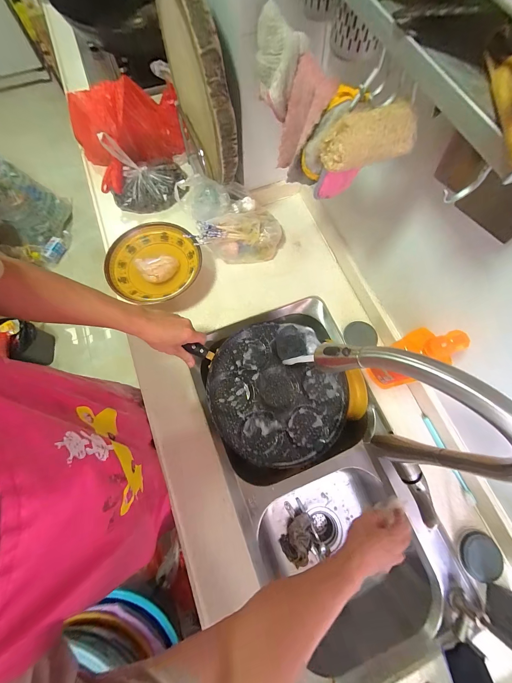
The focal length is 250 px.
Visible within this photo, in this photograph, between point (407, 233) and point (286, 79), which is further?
point (407, 233)

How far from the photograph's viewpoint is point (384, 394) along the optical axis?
623 mm

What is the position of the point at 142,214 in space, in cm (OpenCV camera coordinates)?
(-34.8, -38.8, 77.2)

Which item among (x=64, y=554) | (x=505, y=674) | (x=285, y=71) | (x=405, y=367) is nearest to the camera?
(x=64, y=554)

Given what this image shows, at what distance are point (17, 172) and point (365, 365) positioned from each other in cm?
220.1

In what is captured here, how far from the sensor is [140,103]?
707 mm

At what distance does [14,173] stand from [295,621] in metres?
2.274

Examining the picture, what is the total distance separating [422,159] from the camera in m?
0.406

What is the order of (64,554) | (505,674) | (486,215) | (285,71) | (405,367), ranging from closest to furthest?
(64,554) < (405,367) < (486,215) < (285,71) < (505,674)

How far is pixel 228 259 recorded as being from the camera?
0.708 metres

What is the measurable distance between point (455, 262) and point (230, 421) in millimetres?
561

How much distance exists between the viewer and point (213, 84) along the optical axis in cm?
45.9

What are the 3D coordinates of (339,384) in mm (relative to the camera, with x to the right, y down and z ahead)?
(191, 99, 577)

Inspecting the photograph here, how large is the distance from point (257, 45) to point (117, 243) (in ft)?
1.614

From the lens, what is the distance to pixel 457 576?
0.532m

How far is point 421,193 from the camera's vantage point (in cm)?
45.2

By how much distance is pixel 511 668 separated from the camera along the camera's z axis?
0.464 meters

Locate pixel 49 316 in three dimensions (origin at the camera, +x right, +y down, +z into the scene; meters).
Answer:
(-0.321, -0.038, 0.392)

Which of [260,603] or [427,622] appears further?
[427,622]

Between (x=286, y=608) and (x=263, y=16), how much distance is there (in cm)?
83.7

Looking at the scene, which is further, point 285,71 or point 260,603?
point 285,71

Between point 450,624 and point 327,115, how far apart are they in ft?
2.986

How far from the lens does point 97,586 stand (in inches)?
9.45
